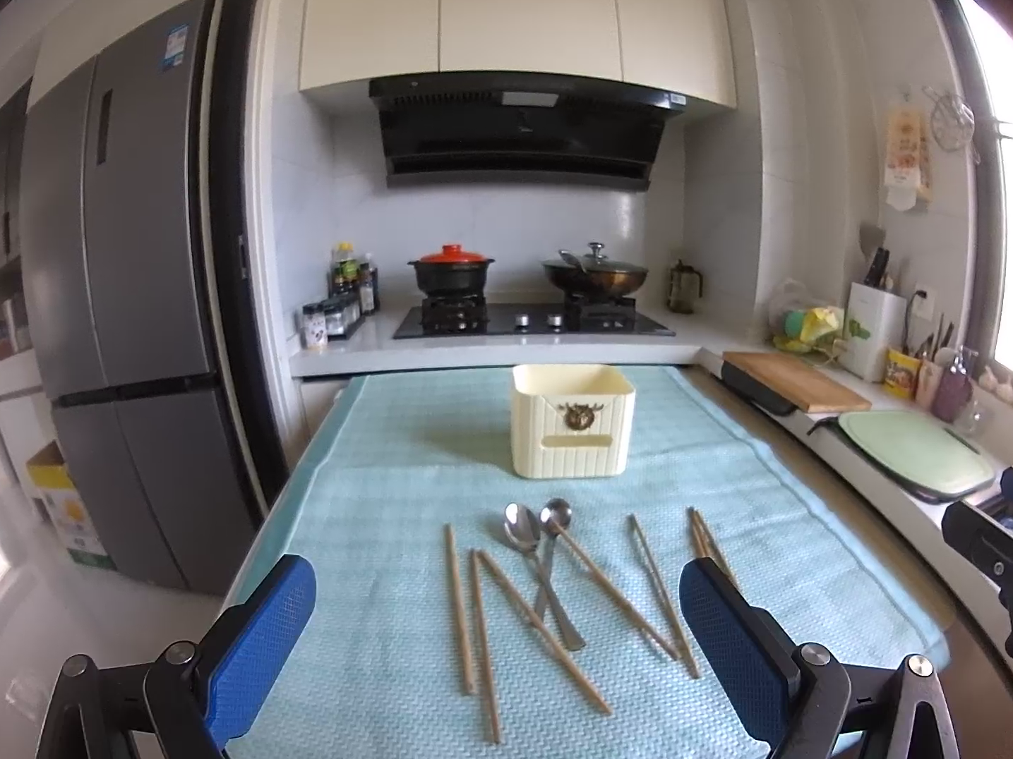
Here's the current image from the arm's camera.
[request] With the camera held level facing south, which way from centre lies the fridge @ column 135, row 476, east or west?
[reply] East.
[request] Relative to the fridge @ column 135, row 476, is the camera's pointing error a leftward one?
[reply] No.
